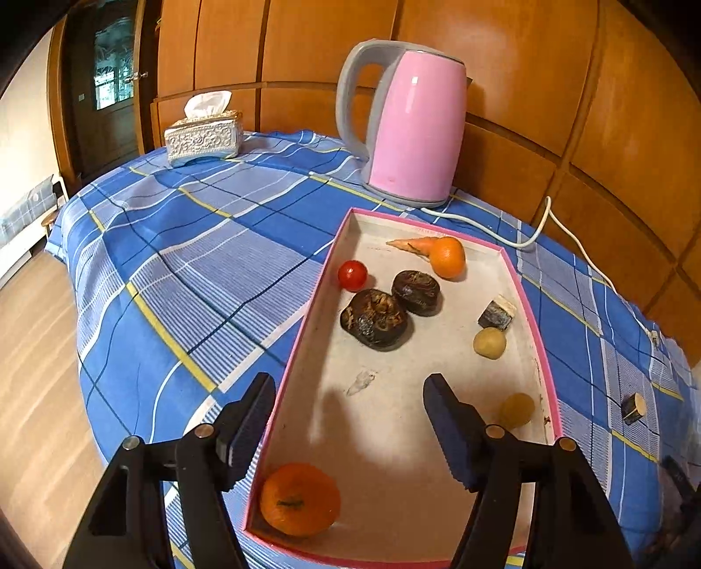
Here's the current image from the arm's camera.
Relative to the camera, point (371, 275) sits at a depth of 253 mm.
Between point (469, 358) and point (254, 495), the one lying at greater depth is point (469, 358).
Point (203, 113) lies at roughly 414 mm from the camera.
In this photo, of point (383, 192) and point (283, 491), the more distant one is point (383, 192).
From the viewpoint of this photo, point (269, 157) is 468 mm away.
